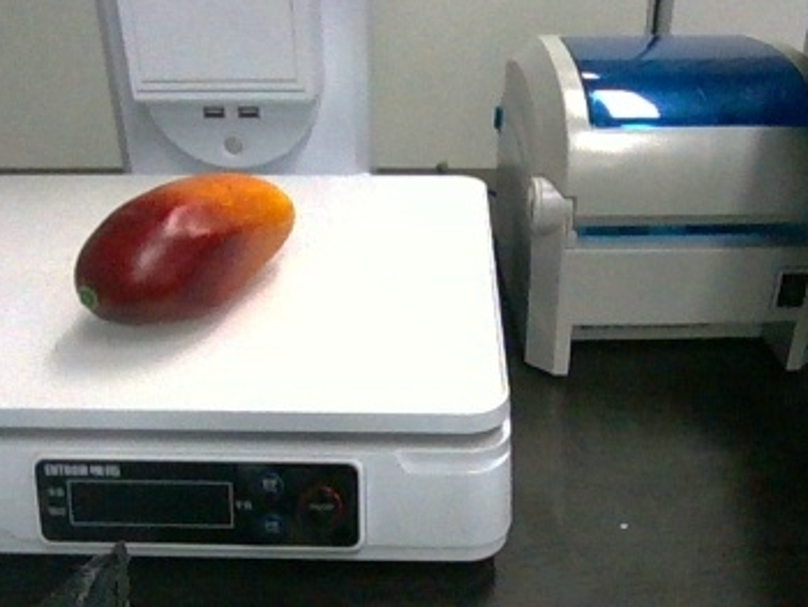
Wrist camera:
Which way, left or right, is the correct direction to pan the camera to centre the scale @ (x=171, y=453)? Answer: left
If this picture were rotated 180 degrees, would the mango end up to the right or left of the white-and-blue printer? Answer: right
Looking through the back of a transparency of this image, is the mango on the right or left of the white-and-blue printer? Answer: right
